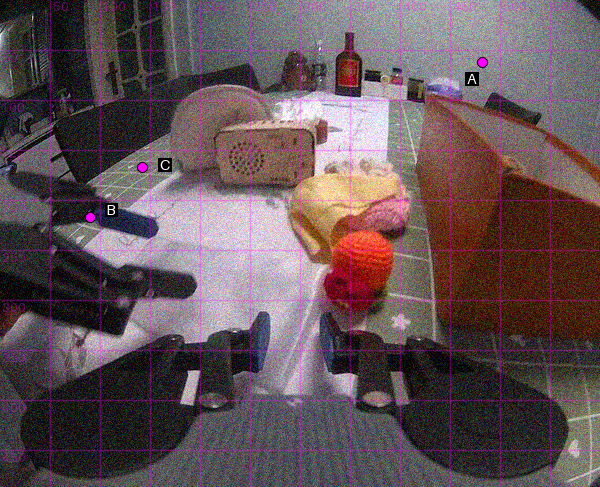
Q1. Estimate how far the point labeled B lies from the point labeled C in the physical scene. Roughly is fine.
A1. 299 millimeters

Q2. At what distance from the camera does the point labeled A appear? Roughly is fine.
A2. 753 millimeters

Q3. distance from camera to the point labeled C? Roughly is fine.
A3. 414 millimeters

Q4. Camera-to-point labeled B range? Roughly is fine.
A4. 163 millimeters

